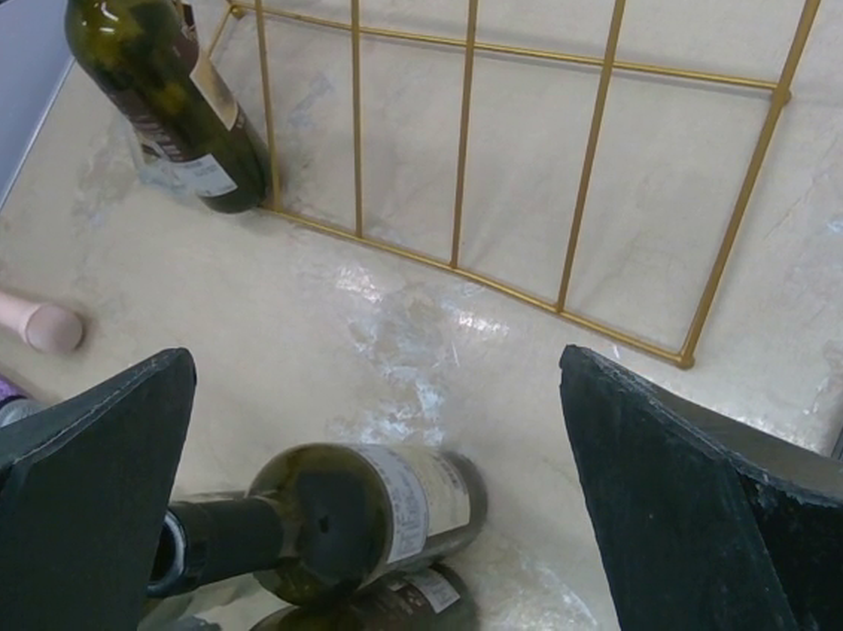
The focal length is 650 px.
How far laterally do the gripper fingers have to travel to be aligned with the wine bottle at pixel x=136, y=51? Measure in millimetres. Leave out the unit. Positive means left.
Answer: +155
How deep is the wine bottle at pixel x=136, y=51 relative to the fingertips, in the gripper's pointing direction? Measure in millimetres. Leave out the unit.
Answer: 314
